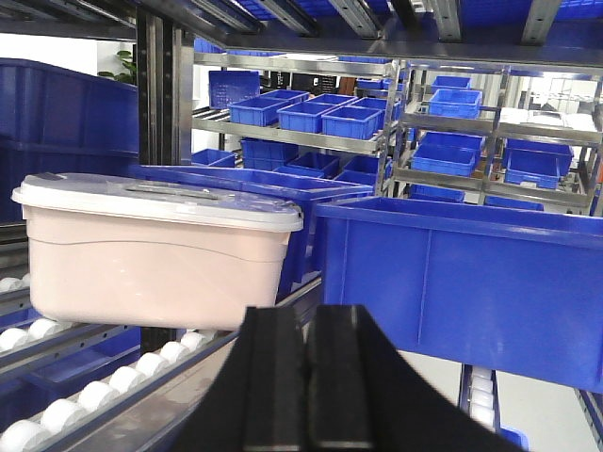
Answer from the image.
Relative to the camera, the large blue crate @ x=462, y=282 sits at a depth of 0.550 m.
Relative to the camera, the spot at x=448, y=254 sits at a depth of 0.551 m.
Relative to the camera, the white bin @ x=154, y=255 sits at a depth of 0.519 m.
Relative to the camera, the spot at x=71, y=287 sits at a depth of 0.514 m.
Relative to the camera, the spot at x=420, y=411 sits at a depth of 0.076 m.
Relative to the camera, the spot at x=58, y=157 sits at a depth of 0.850 m.
